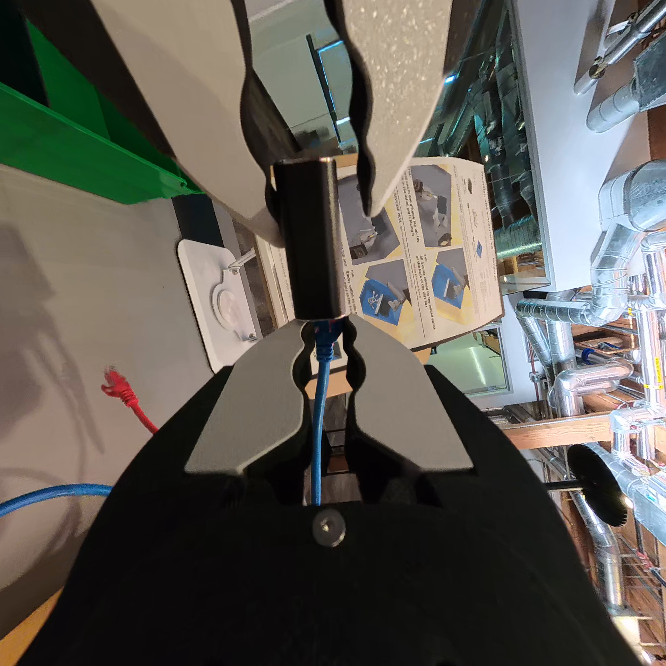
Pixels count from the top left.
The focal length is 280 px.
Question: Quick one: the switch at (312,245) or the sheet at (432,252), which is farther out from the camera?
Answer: the sheet

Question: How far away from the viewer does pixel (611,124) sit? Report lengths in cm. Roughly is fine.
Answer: 206 cm

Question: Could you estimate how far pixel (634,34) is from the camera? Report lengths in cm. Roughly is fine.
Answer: 166 cm

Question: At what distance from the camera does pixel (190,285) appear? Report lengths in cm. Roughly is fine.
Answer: 42 cm

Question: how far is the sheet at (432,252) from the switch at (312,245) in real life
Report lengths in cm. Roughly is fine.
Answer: 39 cm

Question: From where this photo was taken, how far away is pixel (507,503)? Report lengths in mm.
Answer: 57 mm

